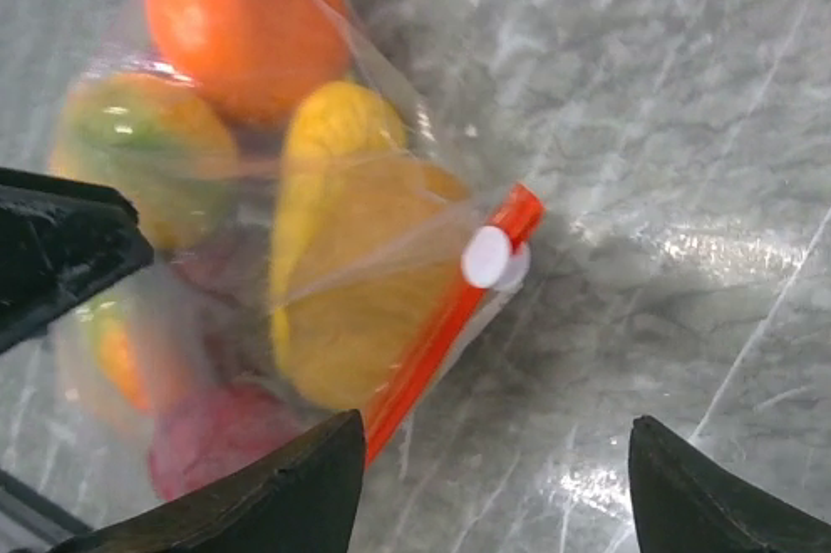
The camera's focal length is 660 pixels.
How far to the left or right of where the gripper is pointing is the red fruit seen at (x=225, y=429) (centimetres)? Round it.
Left 9 cm.
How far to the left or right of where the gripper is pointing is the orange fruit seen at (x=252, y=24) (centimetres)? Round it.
Left 9 cm.
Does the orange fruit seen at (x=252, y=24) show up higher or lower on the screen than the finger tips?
Higher.
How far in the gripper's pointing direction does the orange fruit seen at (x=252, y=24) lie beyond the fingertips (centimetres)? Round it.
17 cm.
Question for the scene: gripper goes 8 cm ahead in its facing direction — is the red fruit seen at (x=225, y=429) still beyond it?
No.
